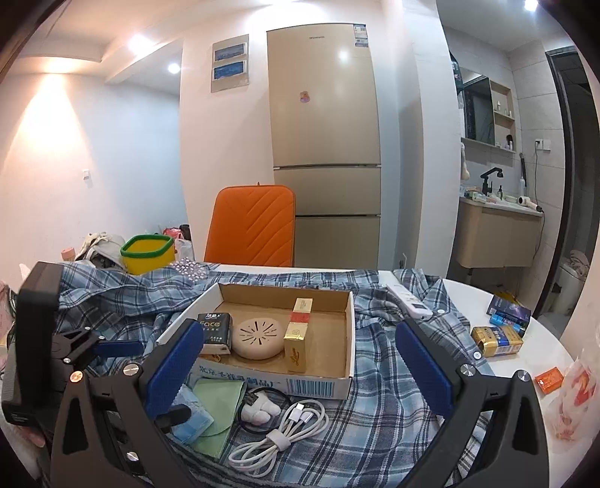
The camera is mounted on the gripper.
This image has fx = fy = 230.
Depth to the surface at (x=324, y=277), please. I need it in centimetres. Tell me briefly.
Close to 48.9 centimetres.

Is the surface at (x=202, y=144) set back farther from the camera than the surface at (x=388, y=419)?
Yes

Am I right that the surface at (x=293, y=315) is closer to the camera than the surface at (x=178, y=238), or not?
Yes

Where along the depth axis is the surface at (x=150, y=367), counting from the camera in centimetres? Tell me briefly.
Somewhere near 6.3 centimetres.

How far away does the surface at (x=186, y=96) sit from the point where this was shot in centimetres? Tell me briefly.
About 140.1 centimetres from the camera.

